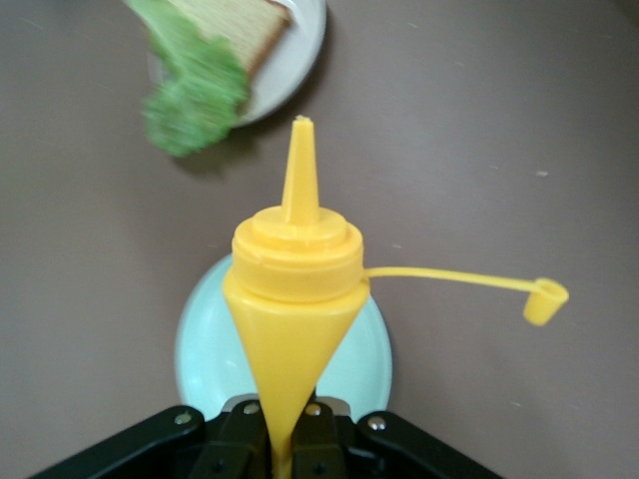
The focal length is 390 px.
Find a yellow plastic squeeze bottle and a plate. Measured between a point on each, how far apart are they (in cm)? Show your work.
Yellow plastic squeeze bottle: pixel (296, 288), depth: about 10.1 cm
Plate: pixel (212, 364), depth: about 36.3 cm
Difference in the image plane: about 14.2 cm
Depth difference = 36.3 - 10.1 = 26.2 cm
Straight-line distance = sqrt(difference in the image plane^2 + depth difference^2) = sqrt(14.2^2 + 26.2^2) = 29.8 cm
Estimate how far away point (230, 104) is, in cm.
36.4
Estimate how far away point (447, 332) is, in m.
0.30
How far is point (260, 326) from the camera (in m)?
0.10
